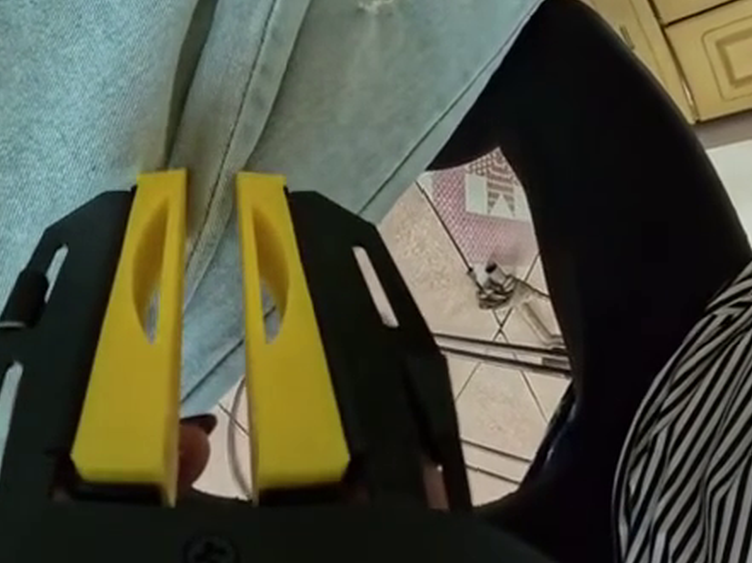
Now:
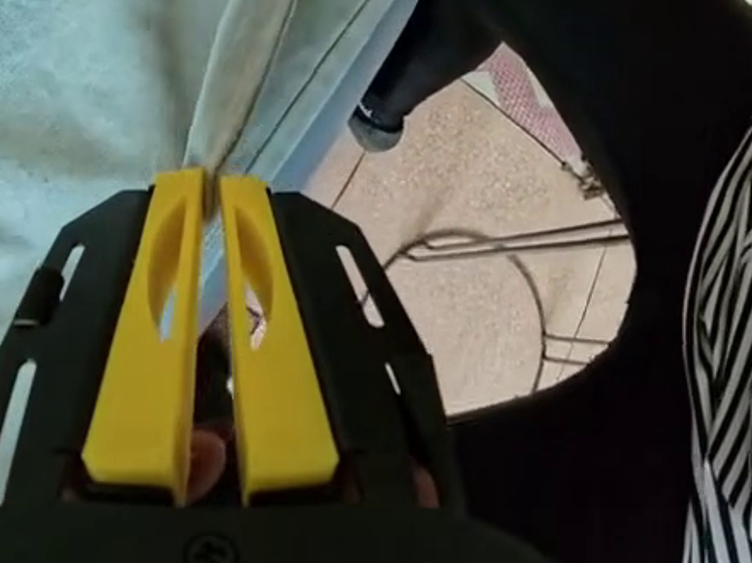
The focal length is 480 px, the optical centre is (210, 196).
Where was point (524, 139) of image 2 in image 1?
[442, 237]
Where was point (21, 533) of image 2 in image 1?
on the gripper
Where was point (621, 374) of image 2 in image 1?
[568, 502]
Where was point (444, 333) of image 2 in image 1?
hidden
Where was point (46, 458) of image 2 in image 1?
on the gripper
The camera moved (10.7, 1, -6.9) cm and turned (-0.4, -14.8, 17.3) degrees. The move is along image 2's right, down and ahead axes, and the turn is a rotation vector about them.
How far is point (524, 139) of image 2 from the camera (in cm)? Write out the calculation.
Match in image 1: (442, 237)
Lens distortion: too large to triangulate
Estimated depth ≈ 104.5 cm
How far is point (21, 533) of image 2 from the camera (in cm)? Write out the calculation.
Match in image 1: it moves with the camera, so can't triangulate
Estimated depth ≈ 4.8 cm
